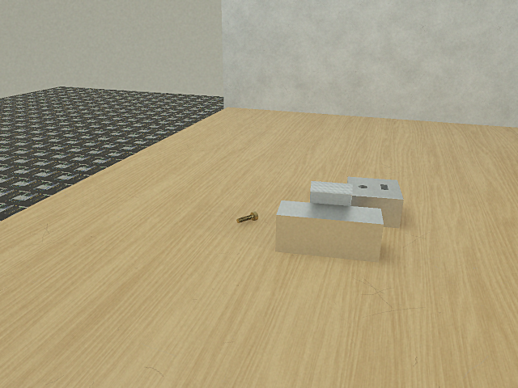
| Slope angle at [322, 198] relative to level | 59° |
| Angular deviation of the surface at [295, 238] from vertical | 0° |
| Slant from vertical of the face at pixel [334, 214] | 90° |
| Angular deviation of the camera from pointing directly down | 67° |
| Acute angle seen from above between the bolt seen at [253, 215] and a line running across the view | 36° |
